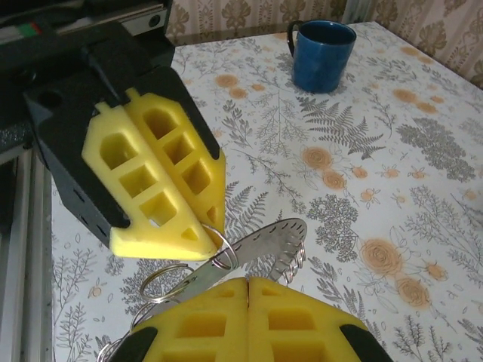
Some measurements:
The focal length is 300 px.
How do I get my jaws over to the blue mug near x=321, y=52? Need all three directions. Right by 0.115 meters / up by 0.061 meters / forward by 0.398 meters
